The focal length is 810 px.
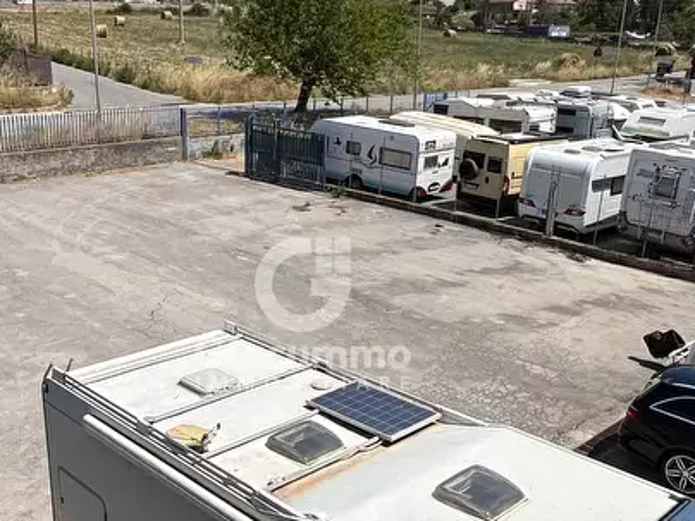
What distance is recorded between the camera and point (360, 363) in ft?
42.3

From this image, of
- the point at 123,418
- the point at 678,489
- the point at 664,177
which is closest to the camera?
the point at 123,418

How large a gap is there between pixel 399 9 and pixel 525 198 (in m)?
15.6

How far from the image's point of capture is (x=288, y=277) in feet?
56.0

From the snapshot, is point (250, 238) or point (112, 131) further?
point (112, 131)

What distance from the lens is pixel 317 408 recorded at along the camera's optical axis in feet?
19.7

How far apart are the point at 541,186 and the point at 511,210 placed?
2.62 m

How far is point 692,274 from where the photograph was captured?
1825 centimetres

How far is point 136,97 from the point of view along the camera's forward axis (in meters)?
44.0

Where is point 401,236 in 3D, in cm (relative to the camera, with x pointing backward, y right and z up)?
(-2103, 137, 59)

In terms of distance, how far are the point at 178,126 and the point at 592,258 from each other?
16439mm

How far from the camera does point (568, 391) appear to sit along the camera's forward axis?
1241 centimetres

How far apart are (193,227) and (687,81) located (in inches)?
1837

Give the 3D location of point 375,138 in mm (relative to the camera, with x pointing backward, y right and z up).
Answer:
(-24628, 812, 3623)

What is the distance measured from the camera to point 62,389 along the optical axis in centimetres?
638

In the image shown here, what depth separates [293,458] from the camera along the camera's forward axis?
17.4 feet

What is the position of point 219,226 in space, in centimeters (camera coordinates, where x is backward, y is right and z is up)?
(-2102, -336, 88)

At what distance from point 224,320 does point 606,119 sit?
2052 centimetres

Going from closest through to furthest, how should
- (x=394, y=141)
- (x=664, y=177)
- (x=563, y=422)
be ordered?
(x=563, y=422)
(x=664, y=177)
(x=394, y=141)

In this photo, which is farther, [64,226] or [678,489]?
[64,226]

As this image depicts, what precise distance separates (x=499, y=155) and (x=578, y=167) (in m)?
2.92

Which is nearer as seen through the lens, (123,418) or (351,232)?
(123,418)

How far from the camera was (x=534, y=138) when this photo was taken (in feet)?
82.9
